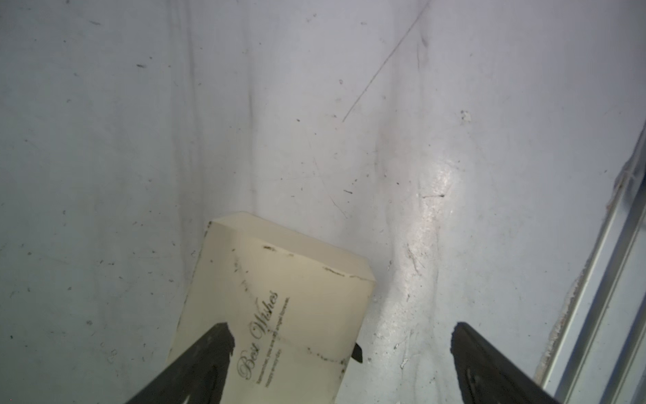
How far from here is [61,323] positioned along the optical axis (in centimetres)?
14.0

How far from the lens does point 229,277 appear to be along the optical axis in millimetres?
99

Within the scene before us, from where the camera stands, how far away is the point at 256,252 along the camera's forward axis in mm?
98

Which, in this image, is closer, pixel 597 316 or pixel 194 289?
pixel 194 289

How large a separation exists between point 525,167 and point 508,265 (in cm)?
5.4

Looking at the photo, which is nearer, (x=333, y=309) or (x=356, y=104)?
(x=333, y=309)

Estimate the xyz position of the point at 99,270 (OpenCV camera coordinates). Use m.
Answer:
(-0.129, 0.037, 0.137)

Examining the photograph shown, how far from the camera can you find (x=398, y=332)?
136mm

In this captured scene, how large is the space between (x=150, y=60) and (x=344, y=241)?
0.465ft

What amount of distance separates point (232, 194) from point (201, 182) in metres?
0.019

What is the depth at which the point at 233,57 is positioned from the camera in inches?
5.01

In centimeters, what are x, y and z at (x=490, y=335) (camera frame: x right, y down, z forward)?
(10.1, 7.5, 13.4)

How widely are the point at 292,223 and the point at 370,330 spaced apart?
7.5 centimetres

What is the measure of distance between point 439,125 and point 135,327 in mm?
208

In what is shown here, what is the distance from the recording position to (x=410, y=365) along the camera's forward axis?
137 millimetres

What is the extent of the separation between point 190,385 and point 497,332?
159mm

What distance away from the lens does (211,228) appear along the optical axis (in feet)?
0.324

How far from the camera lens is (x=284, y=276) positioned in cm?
9.9

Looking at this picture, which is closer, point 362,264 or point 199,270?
point 199,270

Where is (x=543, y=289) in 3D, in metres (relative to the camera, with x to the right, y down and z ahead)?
(0.131, 0.049, 0.132)

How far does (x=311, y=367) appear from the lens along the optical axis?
100 mm
